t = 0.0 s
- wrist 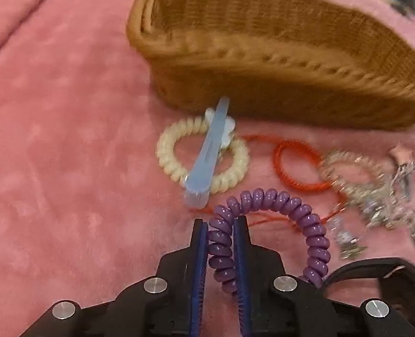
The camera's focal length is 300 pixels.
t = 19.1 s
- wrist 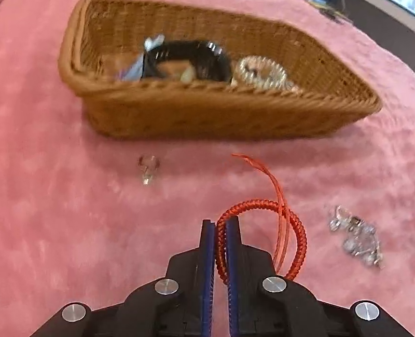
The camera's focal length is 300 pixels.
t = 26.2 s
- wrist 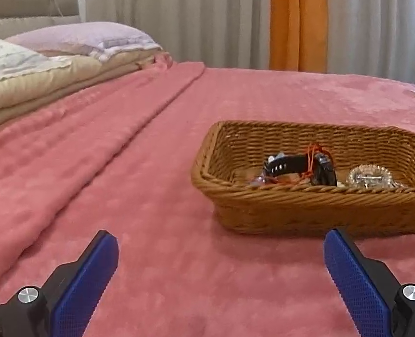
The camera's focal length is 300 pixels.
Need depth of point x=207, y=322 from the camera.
17.6cm
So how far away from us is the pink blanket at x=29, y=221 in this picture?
24.5cm
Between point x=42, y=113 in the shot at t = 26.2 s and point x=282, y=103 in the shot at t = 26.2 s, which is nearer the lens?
point x=42, y=113 in the shot at t = 26.2 s
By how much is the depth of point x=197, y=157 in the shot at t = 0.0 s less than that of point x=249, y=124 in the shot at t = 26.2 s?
20.0cm
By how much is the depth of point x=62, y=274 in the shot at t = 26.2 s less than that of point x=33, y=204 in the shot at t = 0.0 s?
5.4cm
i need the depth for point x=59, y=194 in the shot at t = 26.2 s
29.7cm
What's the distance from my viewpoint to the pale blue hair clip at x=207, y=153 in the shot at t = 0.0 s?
16.5cm
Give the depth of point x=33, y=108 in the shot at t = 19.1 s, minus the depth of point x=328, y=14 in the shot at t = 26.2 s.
-154.4cm
